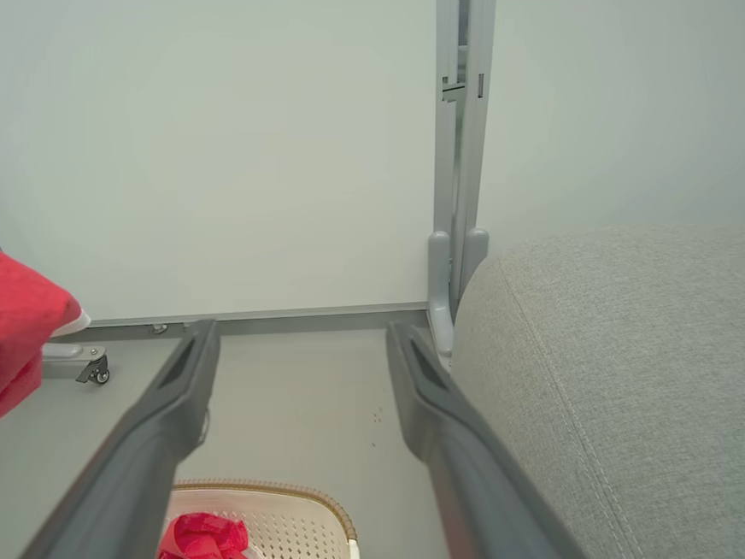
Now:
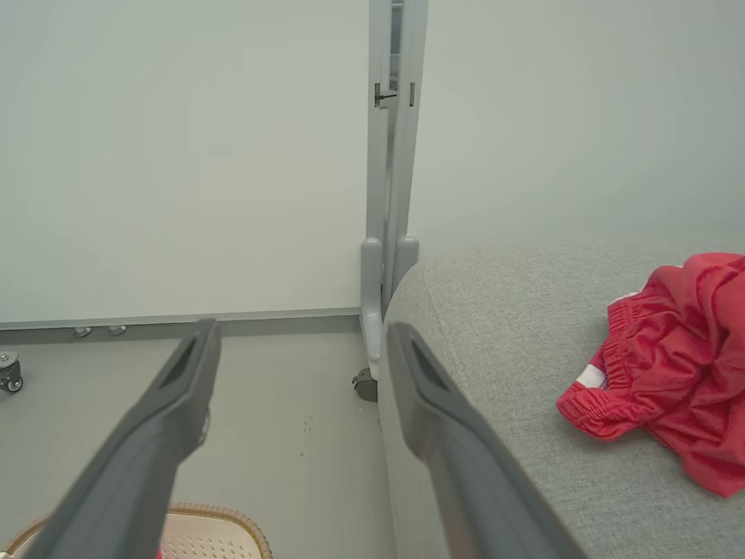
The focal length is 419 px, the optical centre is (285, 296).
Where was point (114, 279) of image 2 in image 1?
[190, 279]
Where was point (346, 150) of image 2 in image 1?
[413, 145]
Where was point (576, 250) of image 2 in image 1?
[664, 234]
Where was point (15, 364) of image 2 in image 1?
[103, 358]
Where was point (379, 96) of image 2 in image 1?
[446, 88]
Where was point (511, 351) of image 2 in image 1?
[599, 334]
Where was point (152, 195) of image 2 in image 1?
[225, 198]
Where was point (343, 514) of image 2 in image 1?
[418, 503]
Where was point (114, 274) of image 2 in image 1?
[189, 274]
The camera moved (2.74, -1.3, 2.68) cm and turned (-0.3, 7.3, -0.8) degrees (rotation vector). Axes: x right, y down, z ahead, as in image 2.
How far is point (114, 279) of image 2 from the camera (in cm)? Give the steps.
In image 1: (190, 279)
Lens distortion: small
Corrected for the turn = (190, 279) rotated by (0.3, -7.3, 0.8) degrees = (132, 274)
Disparity in x = 132 - 114 = 18 px
Pixels from centre = 132 - 285 = -153 px
Depth = (focal length * move right - pixels from centre * move ahead) / disparity = (419 * 2.74 - (-153) * 2.68) / 18 = (1148.06 - (-410.04)) / 18 = 1558.1 / 18 = 86.6 cm
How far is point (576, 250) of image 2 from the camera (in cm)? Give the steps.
In image 1: (664, 234)
Lens distortion: too large to triangulate
Depth ~ 45.2 cm
